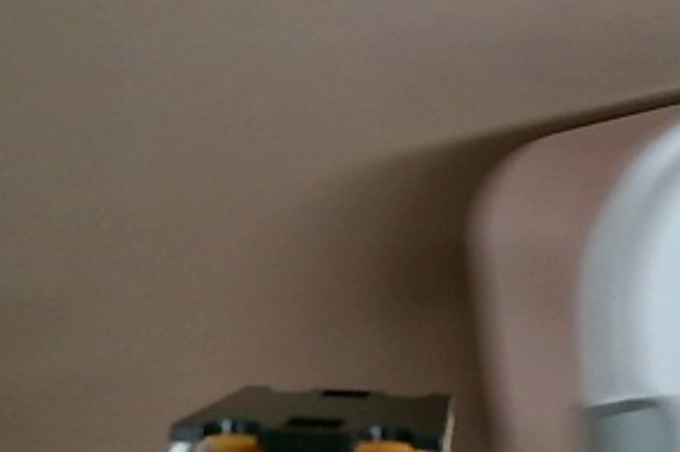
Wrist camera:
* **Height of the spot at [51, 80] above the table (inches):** 0.0
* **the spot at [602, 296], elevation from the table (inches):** 6.0
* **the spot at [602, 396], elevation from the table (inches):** 6.0
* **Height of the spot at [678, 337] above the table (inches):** 6.1
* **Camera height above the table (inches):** 15.0
